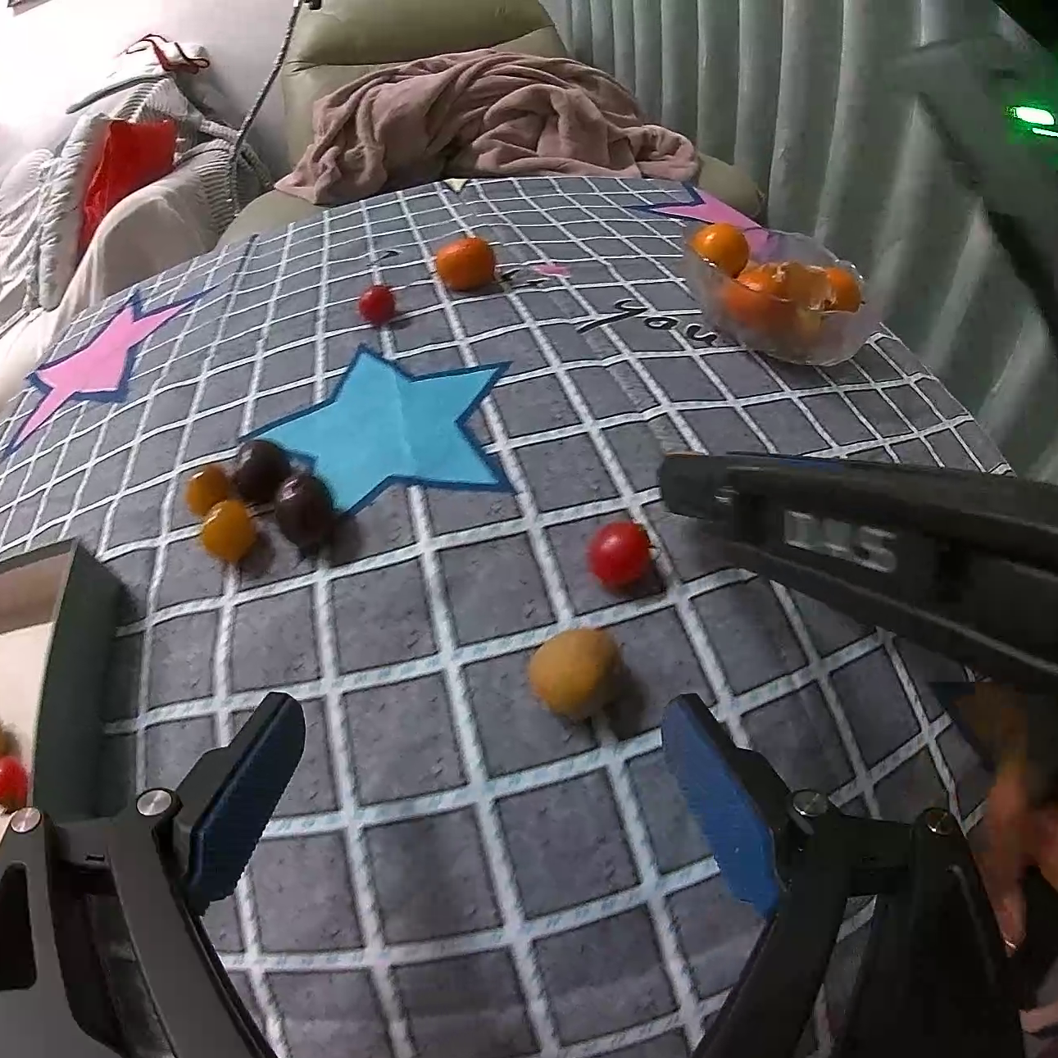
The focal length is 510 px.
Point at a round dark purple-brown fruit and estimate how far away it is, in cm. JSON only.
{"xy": [306, 515], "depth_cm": 17.2}
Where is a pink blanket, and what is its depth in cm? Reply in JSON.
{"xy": [551, 127], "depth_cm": 61.2}
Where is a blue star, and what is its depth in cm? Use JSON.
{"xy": [388, 427], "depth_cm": 21.8}
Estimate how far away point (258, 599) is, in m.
0.17
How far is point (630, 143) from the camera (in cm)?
64.3
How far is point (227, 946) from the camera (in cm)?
10.6
